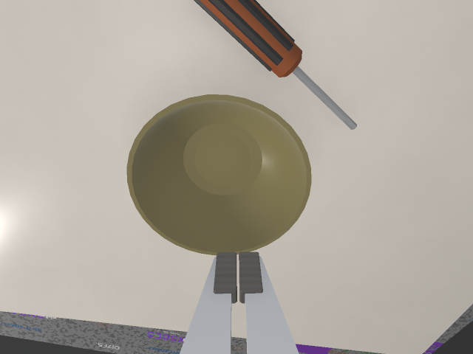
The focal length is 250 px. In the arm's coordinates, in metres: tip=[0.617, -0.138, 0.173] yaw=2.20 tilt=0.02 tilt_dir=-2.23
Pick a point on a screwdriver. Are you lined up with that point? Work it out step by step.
Screwdriver: pixel (266, 43)
Where the gripper would land: (237, 155)
Error right in the image ≈ 0.017 m
Error up in the image ≈ 0.076 m
Image right, in the arm's axes = (cos(yaw), sin(yaw)) = (cos(2.20), sin(2.20)) = (-0.589, 0.808)
Image up, in the arm's axes = (-sin(yaw), cos(yaw)) = (-0.808, -0.589)
Move = error right * image right + error up * image up = 0.017 * (-0.589, 0.808) + 0.076 * (-0.808, -0.589) = (-0.071, -0.031) m
Target = tip + move = (0.617, -0.138) + (-0.071, -0.031) = (0.546, -0.169) m
Distance to move = sqrt((-0.071)^2 + (-0.031)^2) = 0.077 m
Lined up (within 0.02 m)? 0.077 >= 0.02, so no
